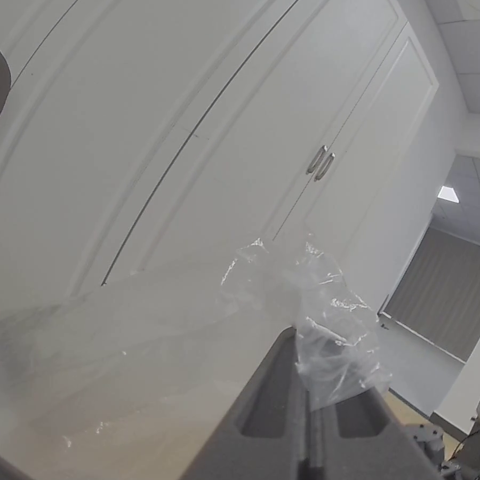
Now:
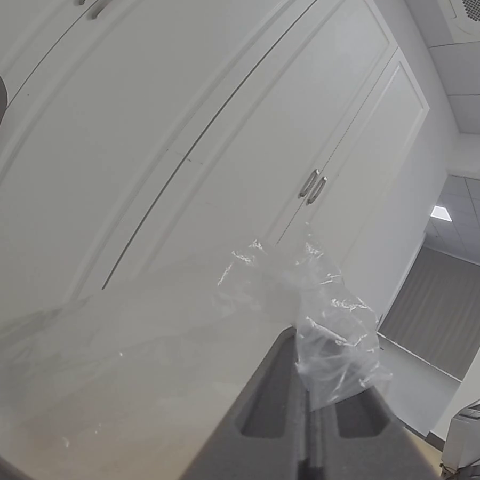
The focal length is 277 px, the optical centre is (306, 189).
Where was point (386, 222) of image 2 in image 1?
[394, 201]
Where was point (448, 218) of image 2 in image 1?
[456, 199]
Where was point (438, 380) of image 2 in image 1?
[443, 361]
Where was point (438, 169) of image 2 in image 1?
[446, 149]
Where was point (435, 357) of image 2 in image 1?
[440, 337]
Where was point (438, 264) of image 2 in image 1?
[444, 245]
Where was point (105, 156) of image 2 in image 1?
[111, 133]
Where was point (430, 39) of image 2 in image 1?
[439, 16]
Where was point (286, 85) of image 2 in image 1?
[293, 60]
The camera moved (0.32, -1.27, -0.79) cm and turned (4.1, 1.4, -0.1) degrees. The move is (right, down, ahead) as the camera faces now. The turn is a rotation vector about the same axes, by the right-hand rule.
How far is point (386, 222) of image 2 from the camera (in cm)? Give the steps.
Same point in image 1: (394, 201)
Lens distortion: small
Without the rotation = (394, 201) rotated by (-4.1, -1.4, 0.1) degrees = (387, 221)
Disparity in x = 387 − 386 = 1 px, too small to triangulate
Depth ≈ 224.9 cm
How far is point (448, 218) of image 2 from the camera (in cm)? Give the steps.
Same point in image 1: (456, 199)
Lens distortion: too large to triangulate
Depth ≈ 490.4 cm
